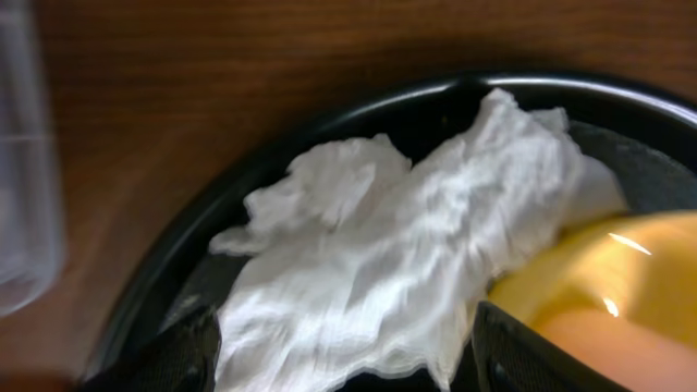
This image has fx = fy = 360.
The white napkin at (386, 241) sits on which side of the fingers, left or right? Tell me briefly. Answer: Looks like right.
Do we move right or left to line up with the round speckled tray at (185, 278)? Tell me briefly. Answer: left
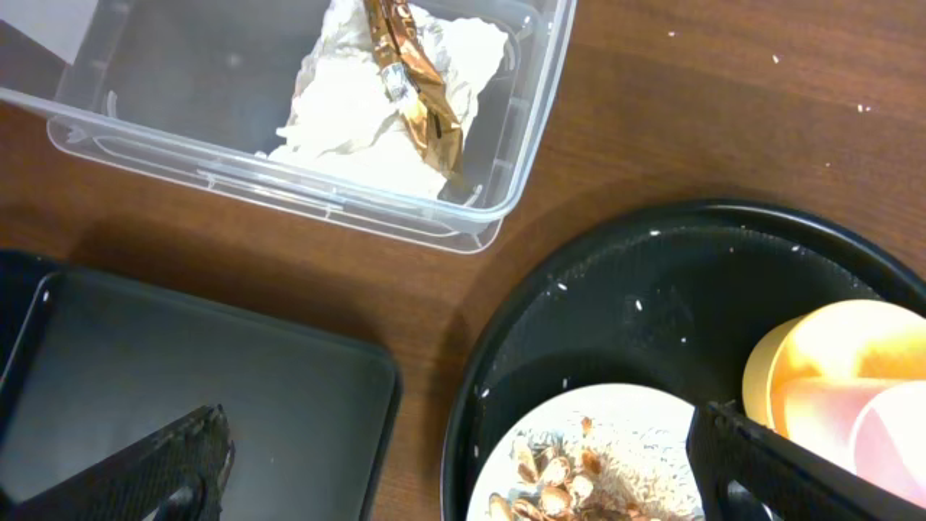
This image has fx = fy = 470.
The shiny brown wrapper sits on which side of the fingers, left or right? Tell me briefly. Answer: Looks like left.
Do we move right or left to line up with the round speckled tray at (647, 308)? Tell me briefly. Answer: right
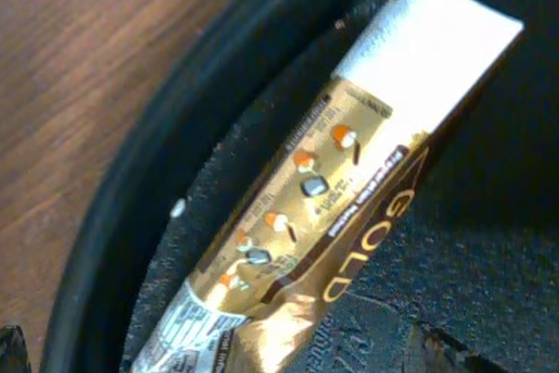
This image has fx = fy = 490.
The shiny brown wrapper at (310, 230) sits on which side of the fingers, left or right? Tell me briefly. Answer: Looks like right.
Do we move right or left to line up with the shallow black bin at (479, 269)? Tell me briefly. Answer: right
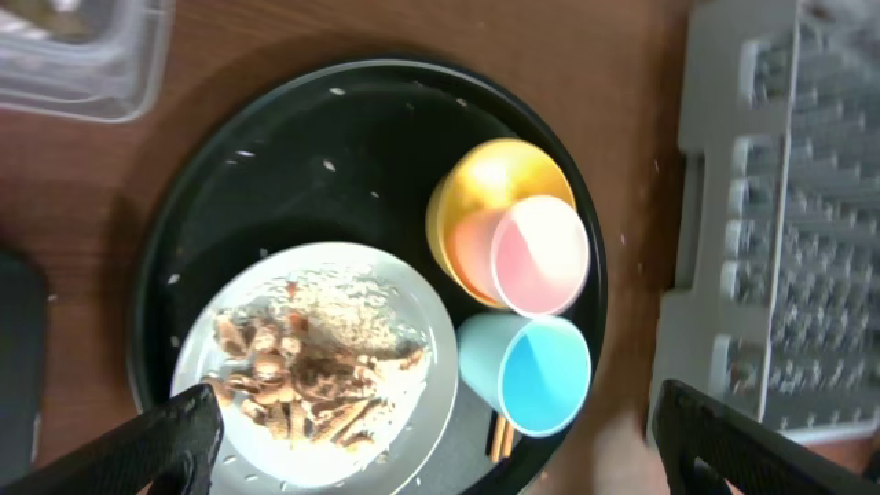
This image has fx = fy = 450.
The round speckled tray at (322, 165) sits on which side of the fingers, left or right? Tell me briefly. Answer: Looks like left.
